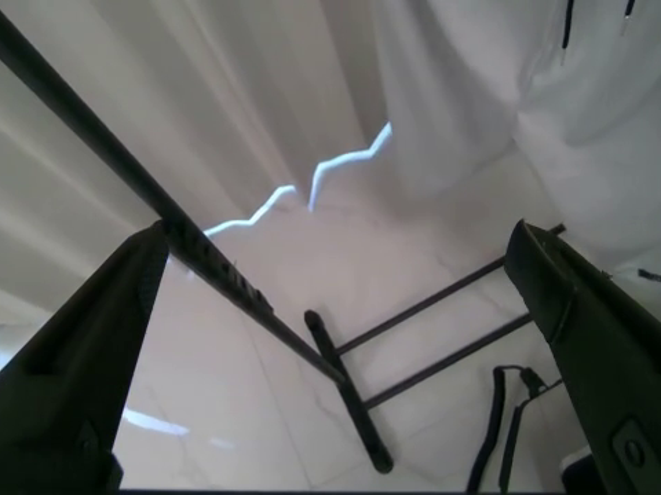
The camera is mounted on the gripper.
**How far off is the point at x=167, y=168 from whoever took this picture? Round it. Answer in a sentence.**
The estimated depth of the point at x=167, y=168 from the camera is 111 cm.

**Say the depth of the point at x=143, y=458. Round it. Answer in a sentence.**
The photo places the point at x=143, y=458 at a depth of 108 cm.

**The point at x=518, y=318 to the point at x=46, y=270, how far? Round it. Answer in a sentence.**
The point at x=46, y=270 lies at a distance from the point at x=518, y=318 of about 121 cm.

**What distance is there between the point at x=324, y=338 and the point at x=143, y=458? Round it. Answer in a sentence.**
The real-world distance between the point at x=324, y=338 and the point at x=143, y=458 is approximately 54 cm.

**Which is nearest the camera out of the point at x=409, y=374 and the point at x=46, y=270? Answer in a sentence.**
From the camera's viewpoint, the closer of the point at x=409, y=374 and the point at x=46, y=270 is the point at x=409, y=374.

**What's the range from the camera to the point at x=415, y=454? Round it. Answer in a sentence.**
The estimated depth of the point at x=415, y=454 from the camera is 94 cm.

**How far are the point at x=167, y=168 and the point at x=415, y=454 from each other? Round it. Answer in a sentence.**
A string stretched from the point at x=167, y=168 to the point at x=415, y=454 would measure 88 cm.

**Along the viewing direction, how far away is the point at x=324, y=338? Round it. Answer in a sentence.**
The point at x=324, y=338 lies at roughly 109 cm from the camera.

